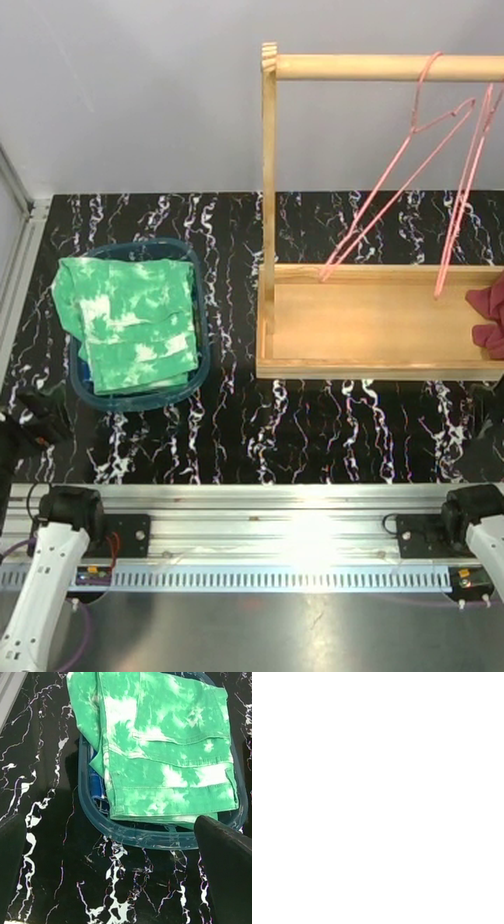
The distance from the camera to point <66, 793> comes out to 48.0 centimeters.
The distance from the camera to point <138, 861> comes out to 45.1 centimeters.
The distance from the camera to the blue trousers near <94, 783> comes out to 40.9 centimeters.
The distance from the camera to the basket near <175, 837> comes out to 39.0 centimeters.
